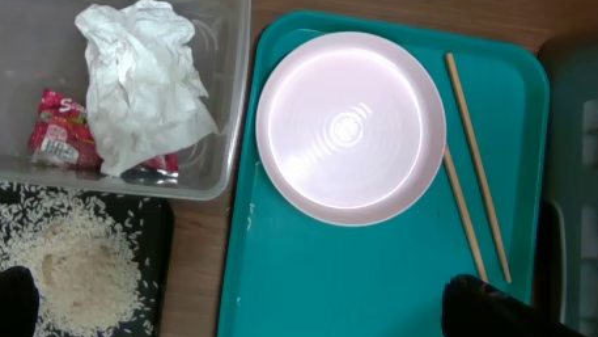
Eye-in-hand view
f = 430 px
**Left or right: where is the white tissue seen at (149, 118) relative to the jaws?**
That's left.

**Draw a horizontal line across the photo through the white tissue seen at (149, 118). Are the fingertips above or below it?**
In the photo, the fingertips are below the white tissue seen at (149, 118).

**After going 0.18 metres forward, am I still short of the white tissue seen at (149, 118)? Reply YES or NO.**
YES

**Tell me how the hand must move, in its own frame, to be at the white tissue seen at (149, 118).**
It's 0.081 metres left, 0.076 metres down and 0.275 metres forward.

